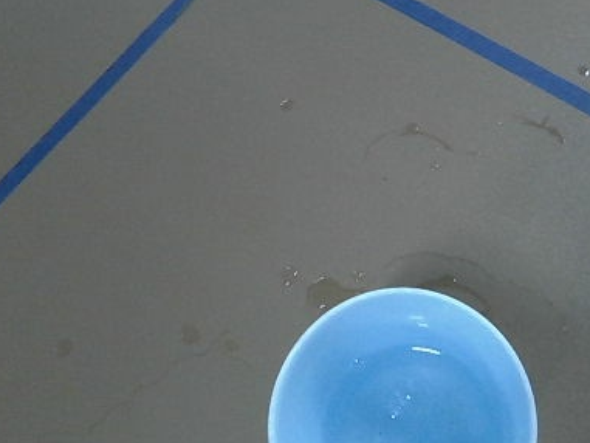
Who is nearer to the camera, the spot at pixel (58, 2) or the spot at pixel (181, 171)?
spot at pixel (181, 171)
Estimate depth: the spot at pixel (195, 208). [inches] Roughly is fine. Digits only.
13
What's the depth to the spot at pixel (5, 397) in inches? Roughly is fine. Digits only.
13
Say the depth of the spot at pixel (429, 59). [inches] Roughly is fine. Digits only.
13
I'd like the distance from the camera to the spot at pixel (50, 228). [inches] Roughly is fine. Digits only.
14
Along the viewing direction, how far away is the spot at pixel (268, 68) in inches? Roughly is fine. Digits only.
14
